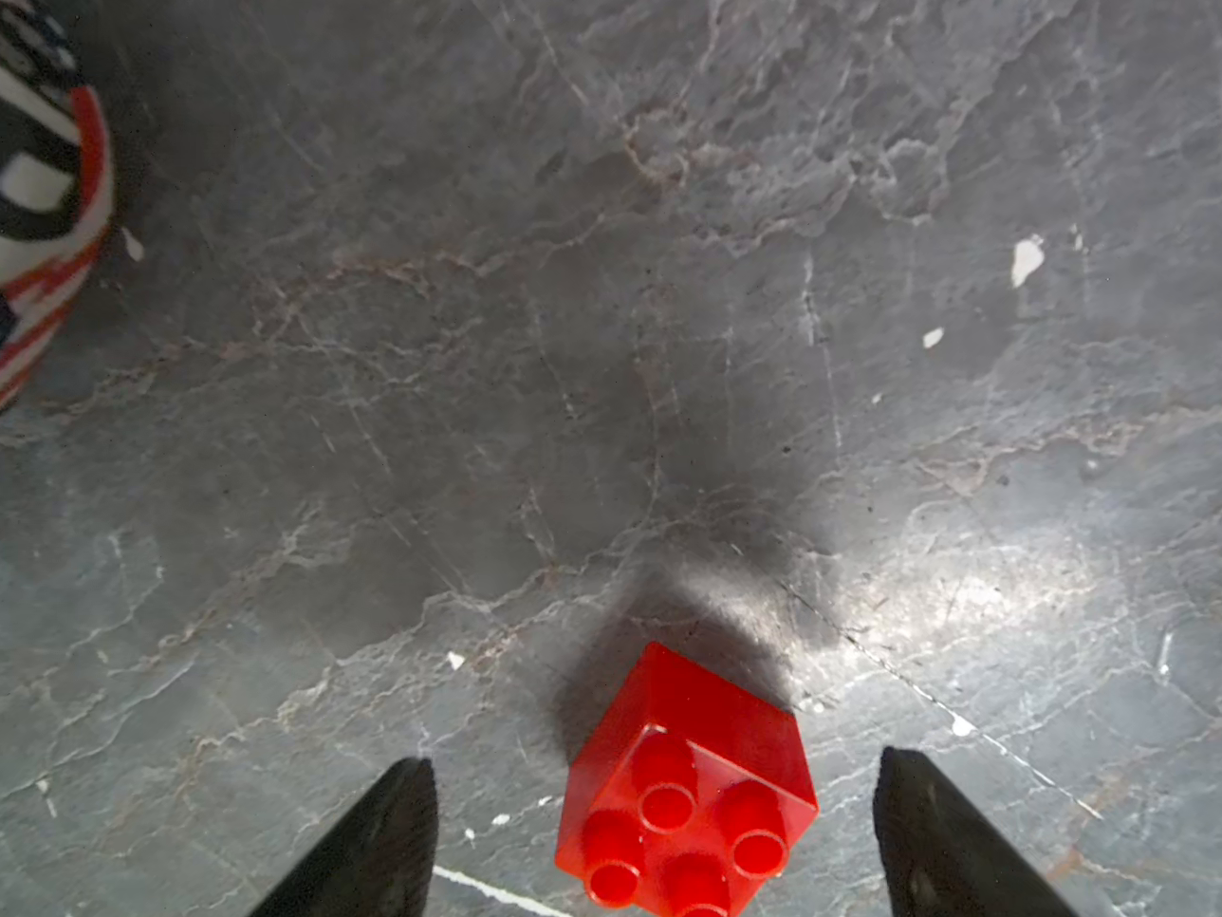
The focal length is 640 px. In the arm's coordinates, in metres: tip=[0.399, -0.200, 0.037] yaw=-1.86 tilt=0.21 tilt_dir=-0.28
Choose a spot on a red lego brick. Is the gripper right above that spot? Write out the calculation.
Red lego brick: at (688, 797)
Going straight down, the gripper lands at: (658, 799)
Gap right in the image ≈ 0.004 m
Gap up in the image ≈ 0.001 m
Image right, in the arm's axes = (cos(yaw), sin(yaw)) = (cos(-1.86), sin(-1.86)) = (-0.285, -0.958)
Image up, in the arm's axes = (-sin(yaw), cos(yaw)) = (0.958, -0.285)
Move = gap right × image right + gap up × image up = 0.004 × (-0.285, -0.958) + 0.001 × (0.958, -0.285) = (0.000, -0.004) m
Goal = tip + move = (0.399, -0.200) + (0.000, -0.004) = (0.399, -0.204) m
Length of the move = √(0.000² + (-0.004)²) = 0.004 m
Lined up (within 0.02 m)? 0.004 < 0.02, so yes
